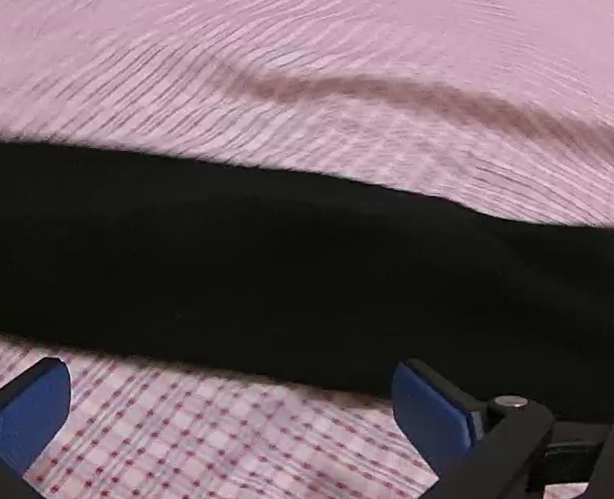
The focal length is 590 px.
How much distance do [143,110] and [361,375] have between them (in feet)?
0.601

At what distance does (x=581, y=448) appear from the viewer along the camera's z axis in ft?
0.304

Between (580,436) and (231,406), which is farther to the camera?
(231,406)

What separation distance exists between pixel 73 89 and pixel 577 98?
1.158ft

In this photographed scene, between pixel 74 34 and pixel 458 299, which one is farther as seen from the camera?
pixel 74 34

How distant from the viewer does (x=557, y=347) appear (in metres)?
0.230

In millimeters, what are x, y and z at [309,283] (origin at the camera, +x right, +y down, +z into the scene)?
(1, 13, 225)

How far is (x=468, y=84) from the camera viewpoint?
0.359m

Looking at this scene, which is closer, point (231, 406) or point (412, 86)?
point (231, 406)

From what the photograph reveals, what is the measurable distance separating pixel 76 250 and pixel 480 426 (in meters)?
0.158

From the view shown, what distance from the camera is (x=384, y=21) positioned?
17.31 inches

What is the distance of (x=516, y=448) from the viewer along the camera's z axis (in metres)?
0.087

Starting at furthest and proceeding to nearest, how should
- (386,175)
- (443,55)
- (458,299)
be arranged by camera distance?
(443,55) > (386,175) > (458,299)

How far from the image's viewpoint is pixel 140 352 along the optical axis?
19.9 centimetres

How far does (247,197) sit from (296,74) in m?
0.131

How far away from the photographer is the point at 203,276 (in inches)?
8.51

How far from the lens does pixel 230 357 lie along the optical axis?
0.205m

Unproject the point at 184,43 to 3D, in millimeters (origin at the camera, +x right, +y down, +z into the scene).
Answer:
(-74, -129, 350)

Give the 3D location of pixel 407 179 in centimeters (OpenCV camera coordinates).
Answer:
(5.2, -3.5, 30.1)

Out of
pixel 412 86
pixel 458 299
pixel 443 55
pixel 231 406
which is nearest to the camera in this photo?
pixel 231 406

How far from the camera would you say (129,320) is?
0.666ft

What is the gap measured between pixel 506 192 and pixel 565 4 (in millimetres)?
431

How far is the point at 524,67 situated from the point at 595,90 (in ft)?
0.221
